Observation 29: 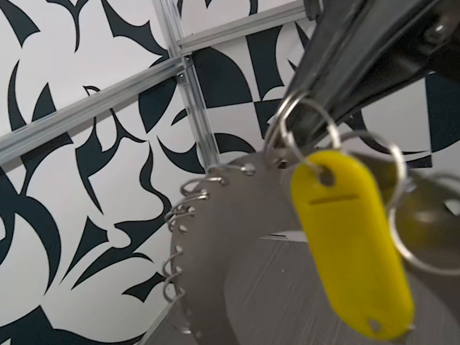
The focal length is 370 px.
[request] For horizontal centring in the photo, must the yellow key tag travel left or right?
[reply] left
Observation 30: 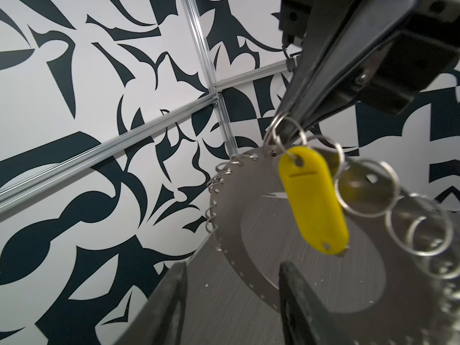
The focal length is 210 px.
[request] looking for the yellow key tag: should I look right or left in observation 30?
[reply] right
